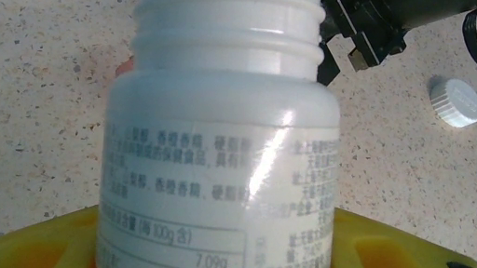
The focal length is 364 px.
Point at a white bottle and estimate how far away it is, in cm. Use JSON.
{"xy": [224, 145], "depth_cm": 5.4}
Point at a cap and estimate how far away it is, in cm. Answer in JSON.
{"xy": [456, 100], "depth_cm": 30.5}
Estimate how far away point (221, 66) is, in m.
0.057
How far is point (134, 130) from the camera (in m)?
0.058
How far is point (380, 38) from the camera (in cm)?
16.6
